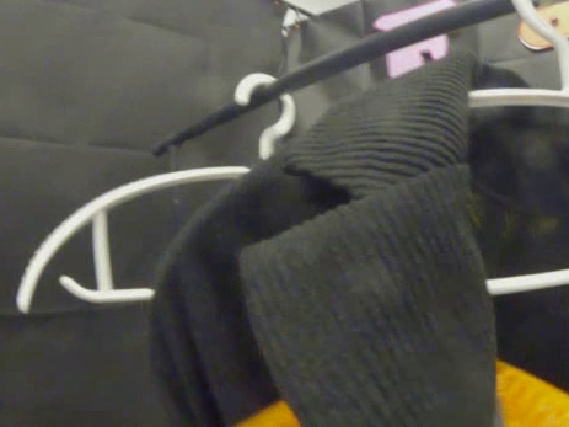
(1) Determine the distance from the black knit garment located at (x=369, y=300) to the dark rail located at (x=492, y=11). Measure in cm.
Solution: about 21.4 centimeters
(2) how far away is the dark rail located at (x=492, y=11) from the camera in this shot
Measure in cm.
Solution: about 18.3 centimeters
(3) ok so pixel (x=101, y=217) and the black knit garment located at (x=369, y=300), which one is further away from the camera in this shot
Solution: pixel (x=101, y=217)
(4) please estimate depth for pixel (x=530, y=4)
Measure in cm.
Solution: about 15.5 centimeters
